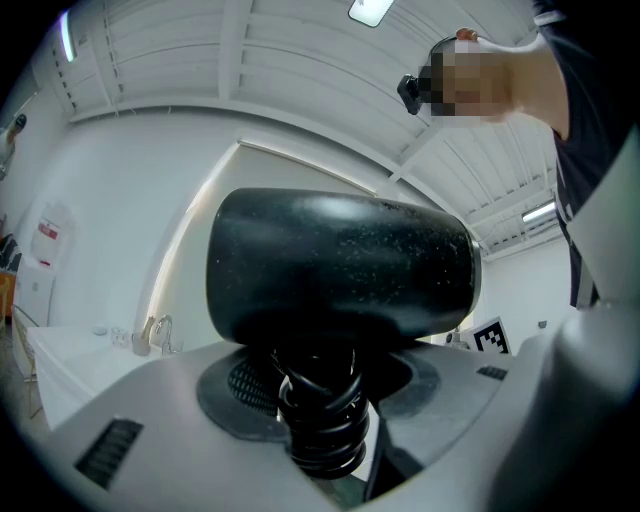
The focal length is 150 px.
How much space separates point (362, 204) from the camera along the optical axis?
76mm

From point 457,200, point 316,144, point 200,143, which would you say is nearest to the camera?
point 200,143

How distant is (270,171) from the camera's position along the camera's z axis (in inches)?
50.05

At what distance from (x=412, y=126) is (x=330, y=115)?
34.07 inches

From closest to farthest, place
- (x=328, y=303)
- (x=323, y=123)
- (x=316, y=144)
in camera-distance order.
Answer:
(x=328, y=303) → (x=323, y=123) → (x=316, y=144)

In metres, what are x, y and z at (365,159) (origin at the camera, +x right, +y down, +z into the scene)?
(0.526, -1.132, 1.554)

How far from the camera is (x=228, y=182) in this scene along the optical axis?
1084 millimetres

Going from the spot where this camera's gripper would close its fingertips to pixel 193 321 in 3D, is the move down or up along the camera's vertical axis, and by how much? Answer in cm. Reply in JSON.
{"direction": "down", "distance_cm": 35.5}

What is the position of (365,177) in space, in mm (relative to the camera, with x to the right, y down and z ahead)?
(504, -882, 1545)

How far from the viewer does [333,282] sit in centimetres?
6.3

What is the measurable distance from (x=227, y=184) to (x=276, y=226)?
4.563ft

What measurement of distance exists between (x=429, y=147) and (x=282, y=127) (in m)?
1.537

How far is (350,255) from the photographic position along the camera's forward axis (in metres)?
0.064

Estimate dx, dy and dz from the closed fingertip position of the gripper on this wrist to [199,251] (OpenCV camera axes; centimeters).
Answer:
(-83.0, -8.4, 75.7)

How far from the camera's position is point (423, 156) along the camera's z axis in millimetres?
1261

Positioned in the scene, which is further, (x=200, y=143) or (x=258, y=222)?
(x=200, y=143)

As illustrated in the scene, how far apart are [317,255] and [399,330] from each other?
6.2 cm

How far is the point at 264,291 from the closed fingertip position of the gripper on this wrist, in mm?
70

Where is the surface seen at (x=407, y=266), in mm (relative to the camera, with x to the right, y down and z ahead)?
(41, 5, 66)

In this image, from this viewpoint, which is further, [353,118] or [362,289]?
[353,118]

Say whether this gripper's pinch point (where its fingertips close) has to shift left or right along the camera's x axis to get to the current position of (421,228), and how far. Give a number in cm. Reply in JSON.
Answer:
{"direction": "right", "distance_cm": 4.7}

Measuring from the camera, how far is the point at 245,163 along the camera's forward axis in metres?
1.195

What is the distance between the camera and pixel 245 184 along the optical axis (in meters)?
1.138

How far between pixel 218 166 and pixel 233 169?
136 millimetres

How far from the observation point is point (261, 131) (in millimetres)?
1152

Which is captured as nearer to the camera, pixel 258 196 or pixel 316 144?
pixel 258 196

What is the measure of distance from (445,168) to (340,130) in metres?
1.447
